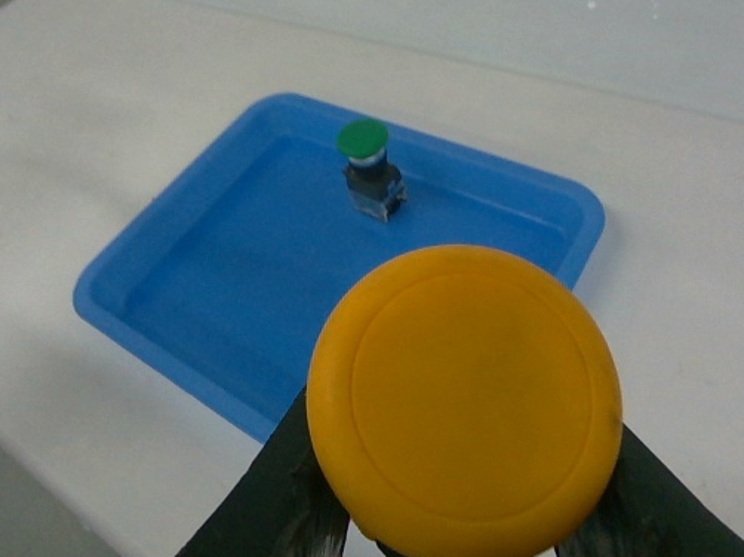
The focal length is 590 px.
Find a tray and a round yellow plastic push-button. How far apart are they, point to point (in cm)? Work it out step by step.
Tray: pixel (220, 285), depth ≈ 45.6 cm
Round yellow plastic push-button: pixel (463, 391), depth ≈ 7.0 cm
Difference in the image plane ≈ 13.8 cm
Depth difference = 45.6 - 7.0 = 38.6 cm
Total distance = √(difference in the image plane² + depth difference²) = √(13.8² + 38.6²) = 41.0 cm
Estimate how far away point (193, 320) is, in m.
0.440
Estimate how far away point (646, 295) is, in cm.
39.2
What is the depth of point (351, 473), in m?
0.067
